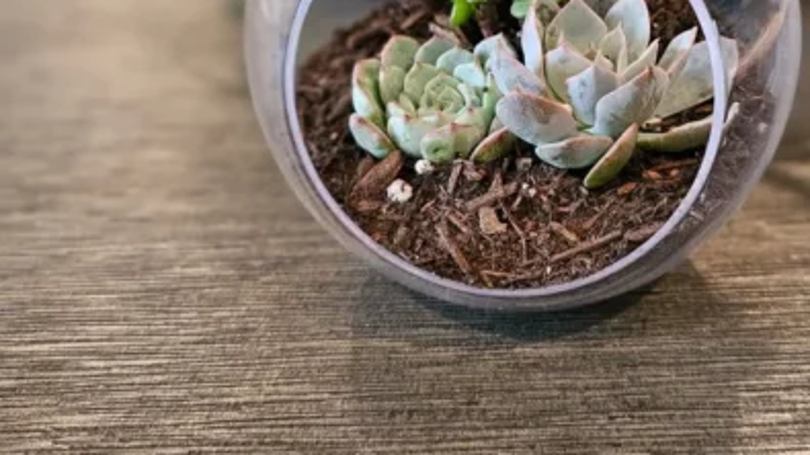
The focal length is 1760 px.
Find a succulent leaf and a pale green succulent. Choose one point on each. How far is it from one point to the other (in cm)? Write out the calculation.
Succulent leaf: pixel (685, 134), depth: about 33.4 cm
Pale green succulent: pixel (603, 83), depth: about 32.8 cm
Gap in the image plane: about 1.9 cm
Depth gap = 33.4 - 32.8 = 0.6 cm
Distance = sqrt(gap in the image plane^2 + depth gap^2) = sqrt(1.9^2 + 0.6^2) = 2.0 cm
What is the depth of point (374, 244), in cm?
33.6
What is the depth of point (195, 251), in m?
0.37
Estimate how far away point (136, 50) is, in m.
0.47
